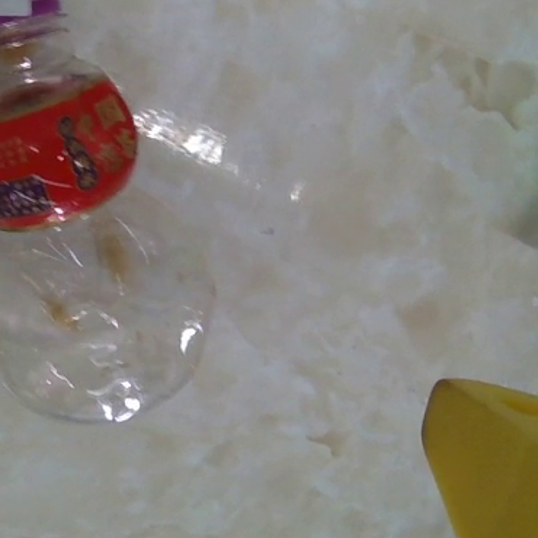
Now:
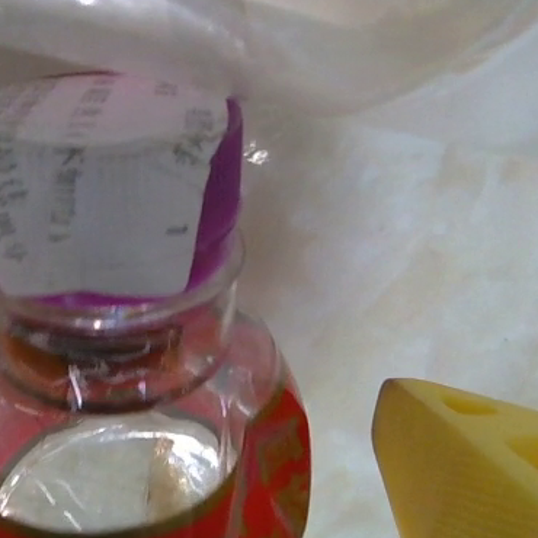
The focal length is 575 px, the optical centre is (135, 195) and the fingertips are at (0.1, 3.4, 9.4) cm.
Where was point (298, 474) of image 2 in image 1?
[126, 129]
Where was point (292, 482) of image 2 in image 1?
[123, 133]
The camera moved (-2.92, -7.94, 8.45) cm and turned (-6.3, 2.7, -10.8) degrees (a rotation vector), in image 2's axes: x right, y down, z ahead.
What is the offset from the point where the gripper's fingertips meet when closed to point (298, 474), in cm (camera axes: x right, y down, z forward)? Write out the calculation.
Same point in image 1: (126, 129)
Lens distortion: small
With the camera's turn undone = (126, 129) rotated by (6.3, -2.7, 10.8) degrees = (117, 61)
Parallax in y = 61 - 474 = -413 px
Pixels from centre = 61 - 195 = -134 px
Depth = (focal length * move down - pixels from centre * move ahead) / parallax = (575 * (-7.94) - (-134) * 8.45) / (-413) = (-4565.5 - (-1132.3)) / (-413) = -3433.2 / (-413) = 8.3 cm
Right of the camera = (x - centre x) * depth / focal length = (298 - 135) * 8.3 / 575 = 2.4 cm
Down from the camera = (y - centre y) * depth / focal length = (474 - 195) * 8.3 / 575 = 4.0 cm
Offset = (right, down, depth) - fingertips = (2.4, 4.0, 8.3) - (0.1, 3.4, 9.4) = (2.3, 0.6, -1.1) cm
Between the fingers? maybe
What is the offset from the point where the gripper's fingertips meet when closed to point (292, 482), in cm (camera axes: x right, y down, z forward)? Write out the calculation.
Same point in image 1: (123, 133)
Lens distortion: small
With the camera's turn undone = (123, 133) rotated by (6.3, -2.7, 10.8) degrees = (114, 64)
Parallax in y = 64 - 482 = -418 px
Pixels from centre = 64 - 195 = -131 px
Depth = (focal length * move down - pixels from centre * move ahead) / parallax = (575 * (-7.94) - (-131) * 8.45) / (-418) = (-4565.5 - (-1106.95)) / (-418) = -3458.55 / (-418) = 8.3 cm
Right of the camera = (x - centre x) * depth / focal length = (292 - 135) * 8.3 / 575 = 2.3 cm
Down from the camera = (y - centre y) * depth / focal length = (482 - 195) * 8.3 / 575 = 4.1 cm
Offset = (right, down, depth) - fingertips = (2.3, 4.1, 8.3) - (0.1, 3.4, 9.4) = (2.2, 0.7, -1.1) cm
Between the fingers? maybe
